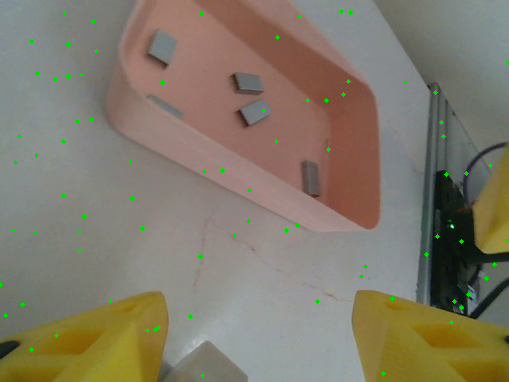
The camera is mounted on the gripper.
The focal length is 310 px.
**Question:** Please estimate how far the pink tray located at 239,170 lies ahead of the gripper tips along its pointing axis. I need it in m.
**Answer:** About 0.073 metres along the axis.

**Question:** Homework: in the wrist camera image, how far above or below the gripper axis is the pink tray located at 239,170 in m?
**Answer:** It's 0.014 metres up.

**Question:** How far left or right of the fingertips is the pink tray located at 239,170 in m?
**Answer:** 0.010 metres left, approximately.

